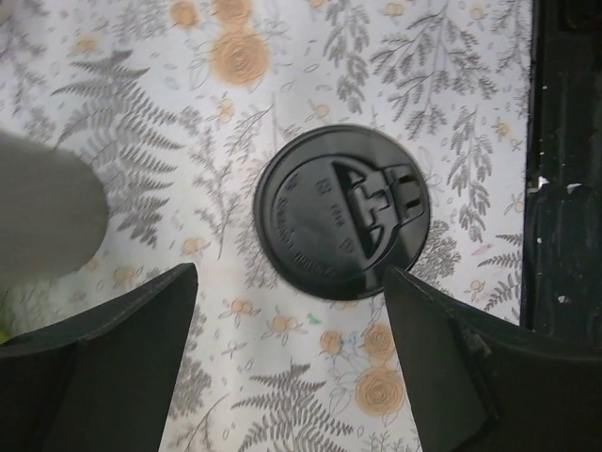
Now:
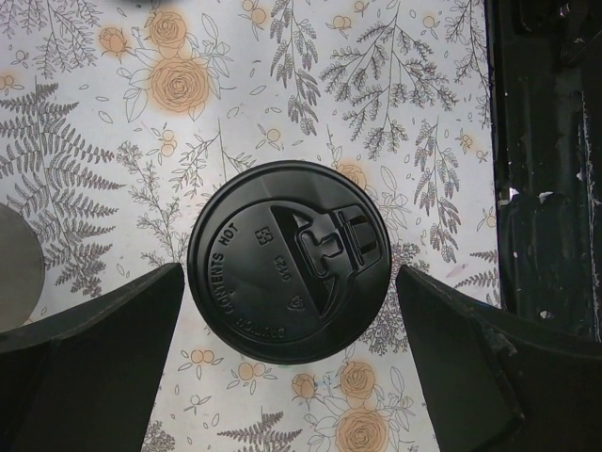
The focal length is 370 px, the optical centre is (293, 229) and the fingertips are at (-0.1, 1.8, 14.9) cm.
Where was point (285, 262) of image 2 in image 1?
[340, 211]
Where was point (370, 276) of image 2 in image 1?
[412, 228]
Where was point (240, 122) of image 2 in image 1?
[292, 97]
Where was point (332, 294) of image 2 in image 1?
[378, 241]
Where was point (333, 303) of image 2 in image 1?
[378, 249]
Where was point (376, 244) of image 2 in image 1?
[420, 201]
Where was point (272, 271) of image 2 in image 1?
[328, 217]
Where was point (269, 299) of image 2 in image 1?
[323, 241]
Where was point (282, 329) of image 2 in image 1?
[333, 267]
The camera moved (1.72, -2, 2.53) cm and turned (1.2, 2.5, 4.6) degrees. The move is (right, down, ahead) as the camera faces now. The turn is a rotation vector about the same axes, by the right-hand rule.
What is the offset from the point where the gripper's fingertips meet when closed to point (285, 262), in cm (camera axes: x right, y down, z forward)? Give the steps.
Match in image 1: (340, 211)
Lens distortion: small
With the camera's turn undone = (340, 211) rotated by (-1.2, -2.5, -4.6) degrees = (322, 216)
Shift in y = 216 - 262 = -46 px
Pixels from centre = 216 - 229 = -13 px
Depth = (focal length * move down - pixels from centre * move ahead) / shift = (370 * (-2) - (-13) * 2.53) / (-46) = (-740 - (-32.89)) / (-46) = -707.11 / (-46) = 15.4 cm
Right of the camera = (x - centre x) * depth / focal length = (285 - 293) * 15.4 / 370 = -0.3 cm
Down from the camera = (y - centre y) * depth / focal length = (262 - 229) * 15.4 / 370 = 1.4 cm
From the fingertips = (right, down, depth) - fingertips = (-0.3, 1.4, 15.4) - (-0.1, 1.8, 14.9) = (-0.2, -0.4, 0.5) cm
Between the fingers? maybe
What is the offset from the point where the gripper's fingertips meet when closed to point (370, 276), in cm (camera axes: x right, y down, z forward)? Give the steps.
Match in image 1: (412, 228)
Lens distortion: small
With the camera's turn undone = (412, 228) rotated by (-1.2, -2.5, -4.6) degrees = (394, 227)
Shift in y = 227 - 276 = -49 px
Pixels from centre = 227 - 229 = -2 px
Depth = (focal length * move down - pixels from centre * move ahead) / shift = (370 * (-2) - (-2) * 2.53) / (-49) = (-740 - (-5.06)) / (-49) = -734.94 / (-49) = 15.0 cm
Right of the camera = (x - centre x) * depth / focal length = (370 - 293) * 15.0 / 370 = 3.1 cm
Down from the camera = (y - centre y) * depth / focal length = (276 - 229) * 15.0 / 370 = 1.9 cm
From the fingertips = (right, down, depth) - fingertips = (3.1, 1.9, 15.0) - (-0.1, 1.8, 14.9) = (3.2, 0.1, 0.1) cm
Between the fingers? maybe
